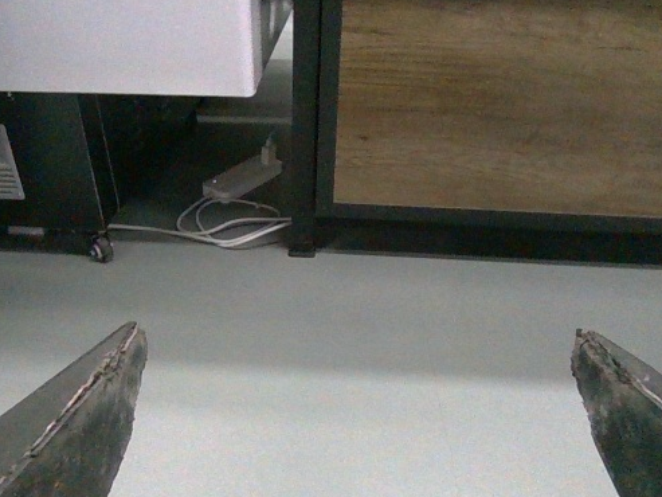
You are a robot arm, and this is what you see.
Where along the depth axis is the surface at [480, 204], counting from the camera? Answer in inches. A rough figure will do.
38 inches

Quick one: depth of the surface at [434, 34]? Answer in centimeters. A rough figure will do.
81 centimeters

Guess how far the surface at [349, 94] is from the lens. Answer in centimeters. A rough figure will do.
86 centimeters

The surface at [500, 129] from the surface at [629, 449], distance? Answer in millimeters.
863 millimeters

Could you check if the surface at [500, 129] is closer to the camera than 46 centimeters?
No

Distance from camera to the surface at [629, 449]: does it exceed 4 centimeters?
Yes

